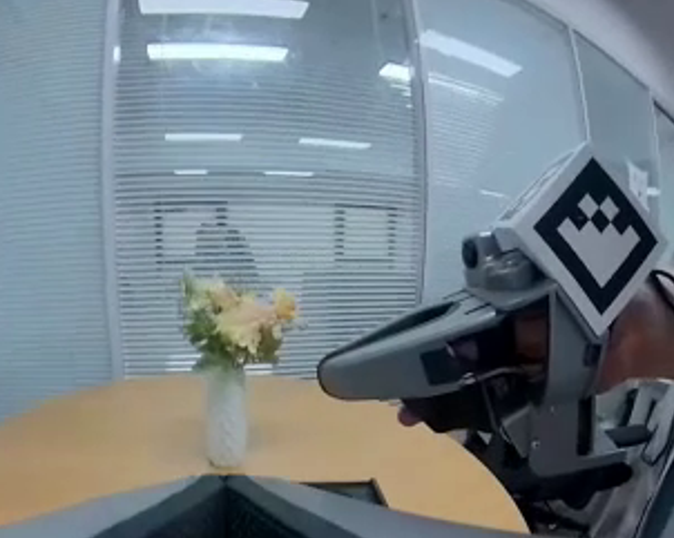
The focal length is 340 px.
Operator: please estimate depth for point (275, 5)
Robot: 98.4 centimeters.
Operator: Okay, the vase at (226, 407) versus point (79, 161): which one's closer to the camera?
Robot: The vase at (226, 407).
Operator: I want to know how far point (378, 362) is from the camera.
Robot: 16.6 centimeters.
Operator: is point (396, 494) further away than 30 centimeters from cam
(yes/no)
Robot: Yes.
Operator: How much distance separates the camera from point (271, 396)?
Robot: 77.7 centimeters.
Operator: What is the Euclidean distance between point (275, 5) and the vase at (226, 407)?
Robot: 119.9 centimeters.
